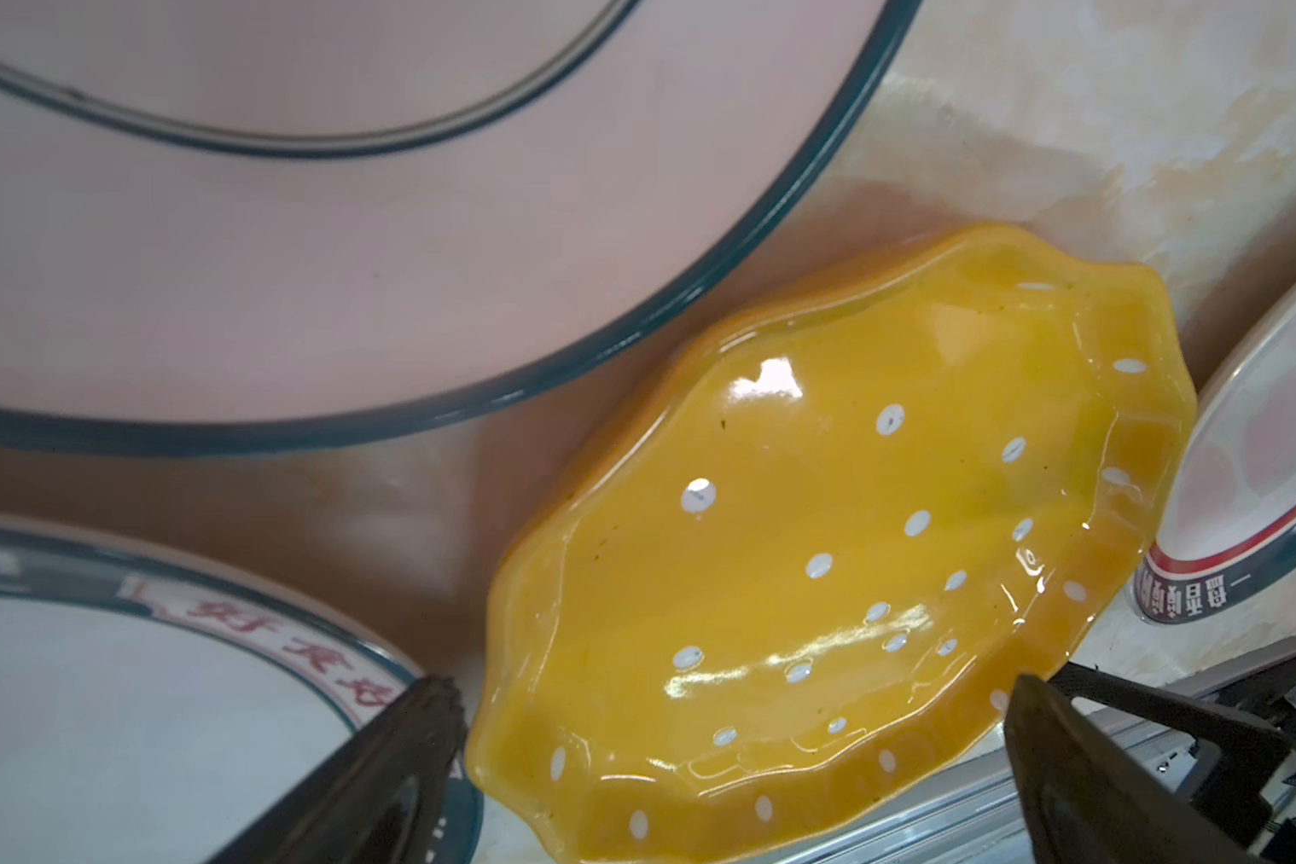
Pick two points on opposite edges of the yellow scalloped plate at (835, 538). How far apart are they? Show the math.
Physical size ~ 18.1 cm
Edge pixels: (542, 843), (1111, 264)
Size in the image = sqrt((1111 - 542)**2 + (843 - 264)**2) = 812 px
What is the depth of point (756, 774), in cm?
18.8
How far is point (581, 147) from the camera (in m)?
0.092
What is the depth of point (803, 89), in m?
0.100
